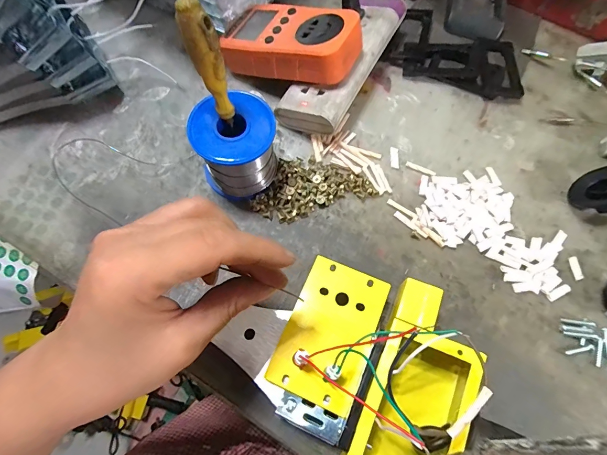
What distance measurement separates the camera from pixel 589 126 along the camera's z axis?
345 mm

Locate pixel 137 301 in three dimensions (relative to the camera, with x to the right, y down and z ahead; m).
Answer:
(-0.067, 0.030, 0.137)

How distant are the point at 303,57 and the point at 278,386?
0.844 ft

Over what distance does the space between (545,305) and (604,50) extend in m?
0.268

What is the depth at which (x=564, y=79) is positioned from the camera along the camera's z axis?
368 millimetres

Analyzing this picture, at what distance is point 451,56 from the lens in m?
0.362

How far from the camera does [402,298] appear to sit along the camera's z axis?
23.9 centimetres

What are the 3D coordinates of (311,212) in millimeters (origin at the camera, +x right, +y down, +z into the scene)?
(7, -14, 302)

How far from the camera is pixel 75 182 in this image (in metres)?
0.302

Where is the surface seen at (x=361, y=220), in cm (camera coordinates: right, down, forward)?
(5.2, -0.6, 30.3)

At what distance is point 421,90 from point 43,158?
0.370 metres

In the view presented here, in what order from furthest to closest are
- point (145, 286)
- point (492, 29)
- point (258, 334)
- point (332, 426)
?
point (492, 29), point (258, 334), point (332, 426), point (145, 286)

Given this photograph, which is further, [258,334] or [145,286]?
[258,334]

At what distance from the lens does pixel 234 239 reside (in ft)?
0.493

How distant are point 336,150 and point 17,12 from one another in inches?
10.78

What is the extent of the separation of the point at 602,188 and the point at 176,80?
1.342 feet

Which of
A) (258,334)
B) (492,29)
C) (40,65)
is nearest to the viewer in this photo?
(258,334)

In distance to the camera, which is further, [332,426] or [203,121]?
[203,121]

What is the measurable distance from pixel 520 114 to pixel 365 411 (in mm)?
326

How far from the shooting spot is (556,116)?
1.148 ft

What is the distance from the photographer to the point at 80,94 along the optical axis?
316 millimetres

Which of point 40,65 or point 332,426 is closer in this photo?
point 332,426

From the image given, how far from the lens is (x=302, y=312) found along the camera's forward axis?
24.5 cm
